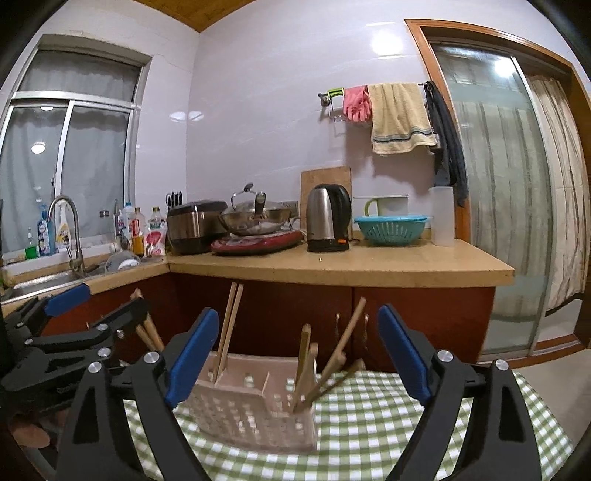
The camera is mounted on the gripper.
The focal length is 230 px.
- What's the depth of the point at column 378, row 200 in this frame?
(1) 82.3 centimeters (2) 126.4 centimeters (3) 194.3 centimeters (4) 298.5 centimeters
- 1
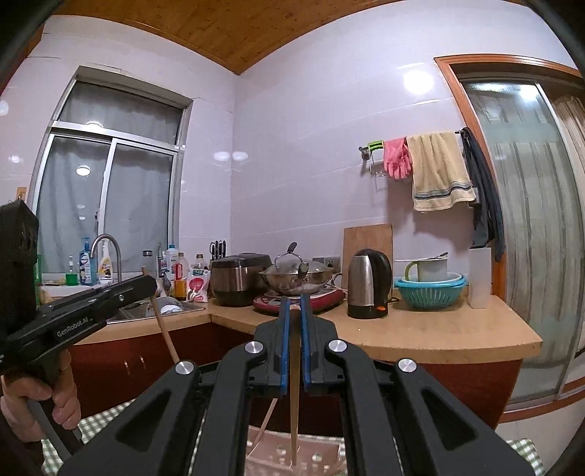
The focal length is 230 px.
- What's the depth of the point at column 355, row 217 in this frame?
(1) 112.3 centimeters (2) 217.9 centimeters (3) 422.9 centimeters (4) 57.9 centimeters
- 1
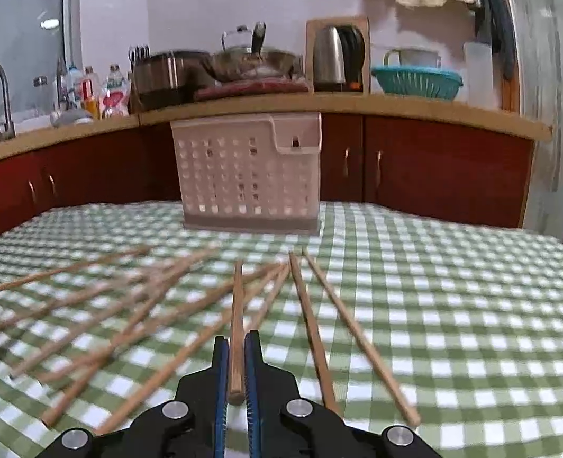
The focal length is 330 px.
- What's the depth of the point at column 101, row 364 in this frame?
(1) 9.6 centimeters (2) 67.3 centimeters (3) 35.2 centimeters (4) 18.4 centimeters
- 4
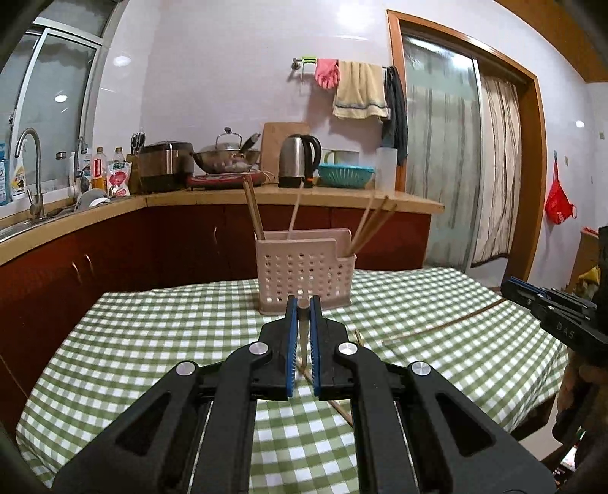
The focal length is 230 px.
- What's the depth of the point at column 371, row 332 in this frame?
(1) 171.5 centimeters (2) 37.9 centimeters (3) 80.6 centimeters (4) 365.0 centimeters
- 2
